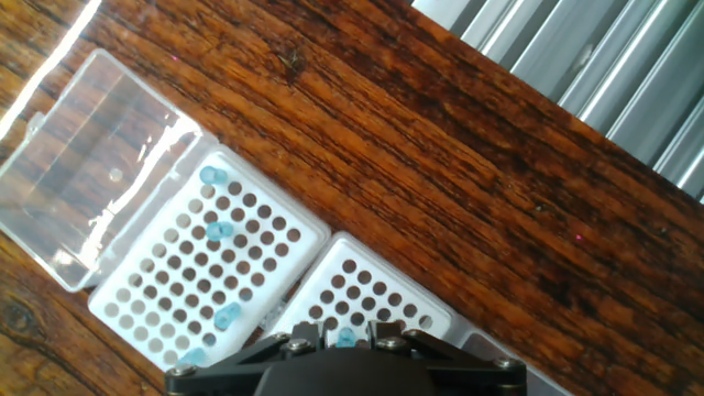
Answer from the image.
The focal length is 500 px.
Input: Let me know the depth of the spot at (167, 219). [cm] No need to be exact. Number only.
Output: 28
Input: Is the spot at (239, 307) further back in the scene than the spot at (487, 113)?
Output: no
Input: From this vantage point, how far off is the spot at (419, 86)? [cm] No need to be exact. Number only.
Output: 33
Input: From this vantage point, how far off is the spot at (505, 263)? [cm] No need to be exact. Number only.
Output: 33
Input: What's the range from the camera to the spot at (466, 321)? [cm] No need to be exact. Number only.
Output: 30
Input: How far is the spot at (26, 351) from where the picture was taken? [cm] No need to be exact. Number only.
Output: 33
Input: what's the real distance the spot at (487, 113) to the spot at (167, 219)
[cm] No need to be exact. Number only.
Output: 21
